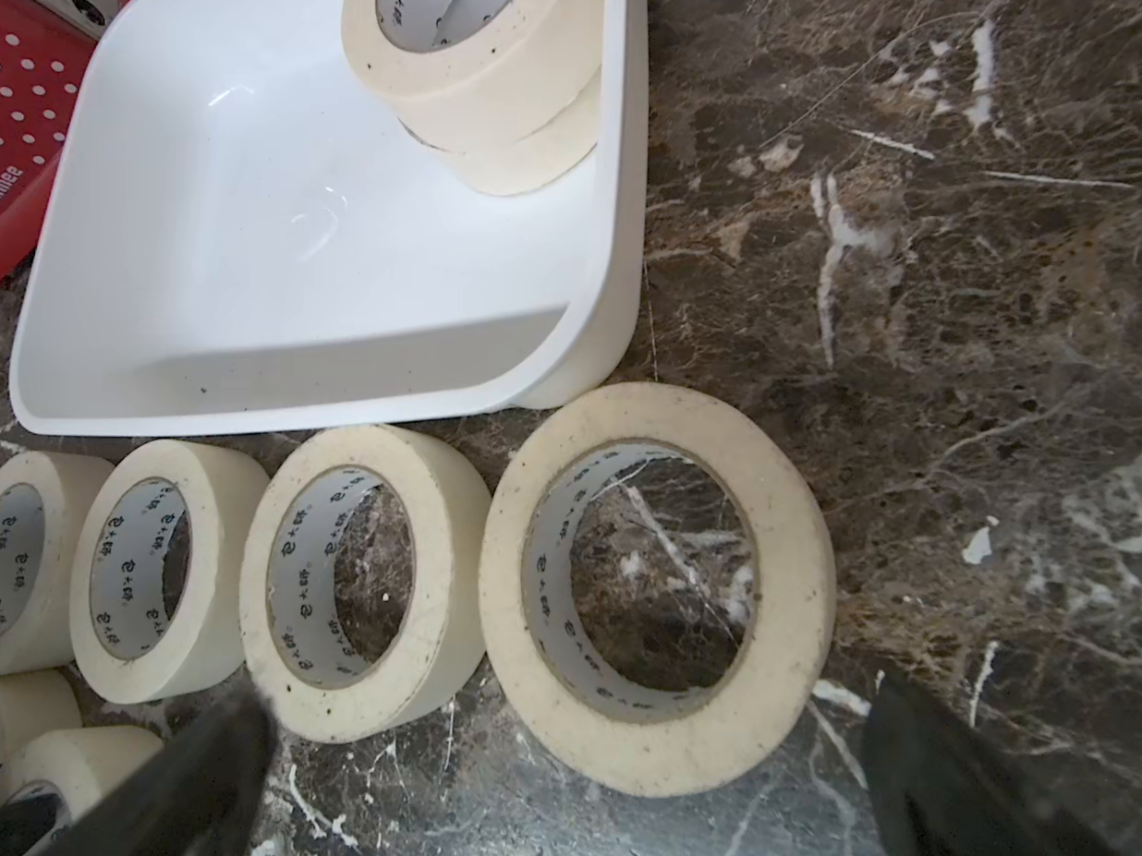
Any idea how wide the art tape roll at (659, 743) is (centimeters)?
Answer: ~11.5 cm
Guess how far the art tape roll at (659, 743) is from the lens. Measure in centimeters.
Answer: ~18.2 cm
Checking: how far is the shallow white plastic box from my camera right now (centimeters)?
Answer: ~36.1 cm
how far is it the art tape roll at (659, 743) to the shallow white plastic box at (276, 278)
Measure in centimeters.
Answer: ~30.6 cm
